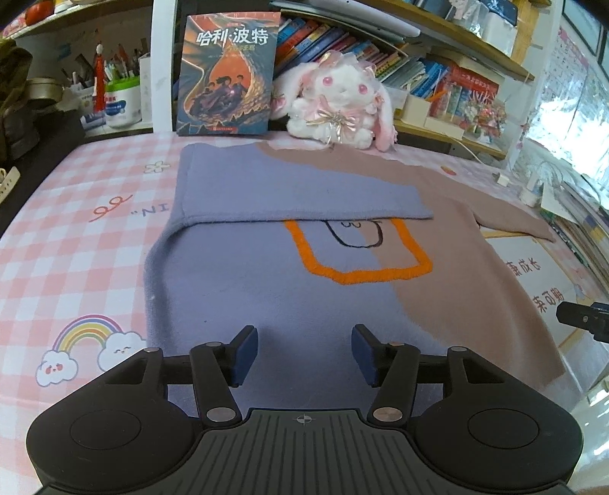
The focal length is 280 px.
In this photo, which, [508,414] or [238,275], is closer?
[508,414]

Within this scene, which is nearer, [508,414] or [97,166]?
[508,414]

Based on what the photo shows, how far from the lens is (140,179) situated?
31.3 centimetres

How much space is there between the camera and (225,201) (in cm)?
27.5

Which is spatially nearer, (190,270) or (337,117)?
(190,270)

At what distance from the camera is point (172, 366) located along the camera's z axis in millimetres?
86

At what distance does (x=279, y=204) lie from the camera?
29.1 cm

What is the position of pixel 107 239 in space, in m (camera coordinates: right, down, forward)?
(-0.193, -0.023, 0.229)

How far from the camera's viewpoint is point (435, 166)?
0.512 meters

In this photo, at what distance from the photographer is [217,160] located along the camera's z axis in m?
0.321

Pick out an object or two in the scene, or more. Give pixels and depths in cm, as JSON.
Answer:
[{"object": "pink checked table cover", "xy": [69, 243], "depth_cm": 21.5}]

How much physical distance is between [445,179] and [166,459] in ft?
1.710

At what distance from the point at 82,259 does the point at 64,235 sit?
5.8 centimetres

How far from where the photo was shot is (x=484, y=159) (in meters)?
0.640

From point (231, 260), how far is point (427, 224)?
23.2 cm

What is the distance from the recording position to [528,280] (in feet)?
0.958

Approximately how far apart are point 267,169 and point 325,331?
0.231 metres

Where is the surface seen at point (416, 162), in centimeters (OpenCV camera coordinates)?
(21.9, -19.9, 50.9)
